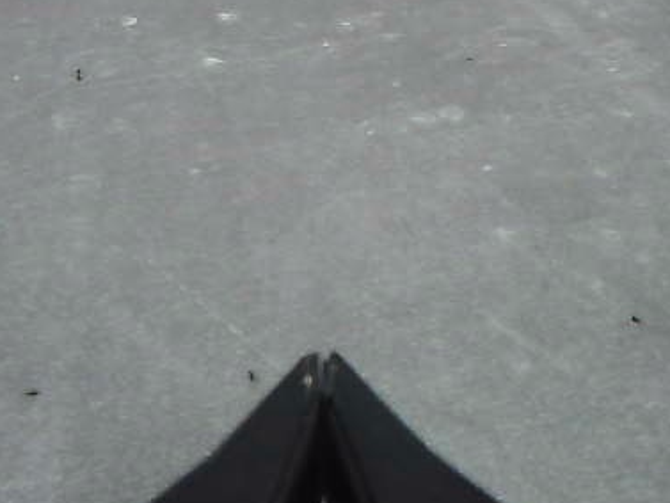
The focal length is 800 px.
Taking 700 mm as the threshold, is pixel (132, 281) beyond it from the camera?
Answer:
no
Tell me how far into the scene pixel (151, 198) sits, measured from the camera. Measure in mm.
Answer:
362 mm.
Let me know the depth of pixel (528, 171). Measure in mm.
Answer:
The depth is 391 mm.
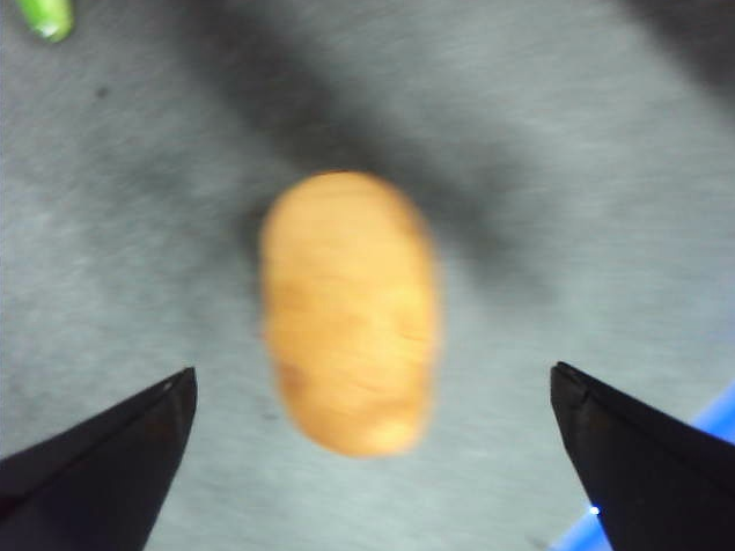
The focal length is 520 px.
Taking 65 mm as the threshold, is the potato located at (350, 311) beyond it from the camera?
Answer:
yes
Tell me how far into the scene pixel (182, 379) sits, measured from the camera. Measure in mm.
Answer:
122 mm.
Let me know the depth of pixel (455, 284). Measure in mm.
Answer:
The depth is 207 mm.
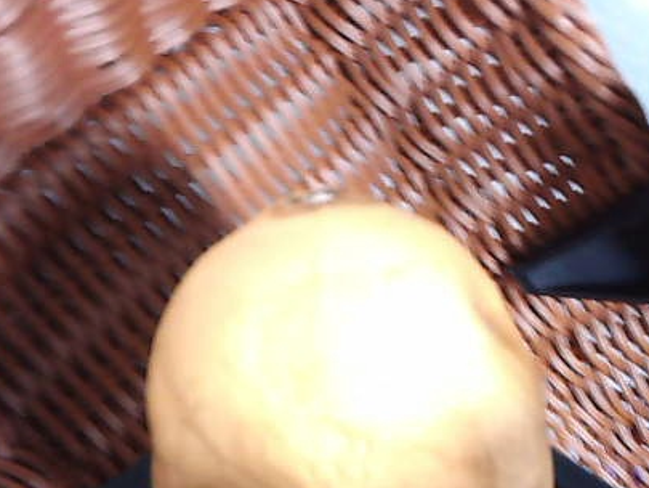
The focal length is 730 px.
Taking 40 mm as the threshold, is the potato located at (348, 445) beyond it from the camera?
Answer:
yes
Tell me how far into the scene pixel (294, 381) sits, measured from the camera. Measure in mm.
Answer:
89 mm.
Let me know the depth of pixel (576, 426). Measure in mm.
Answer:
The depth is 290 mm.
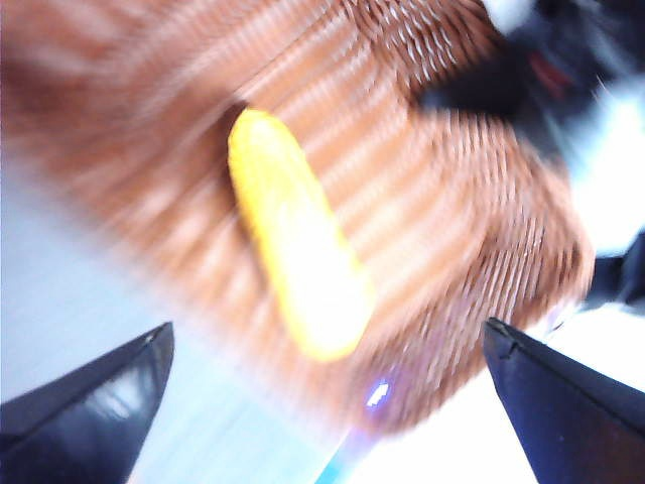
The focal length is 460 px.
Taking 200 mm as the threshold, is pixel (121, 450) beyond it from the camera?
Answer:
no
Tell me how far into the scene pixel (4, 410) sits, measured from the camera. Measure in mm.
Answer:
83 mm.
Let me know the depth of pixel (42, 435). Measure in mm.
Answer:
The depth is 78 mm.
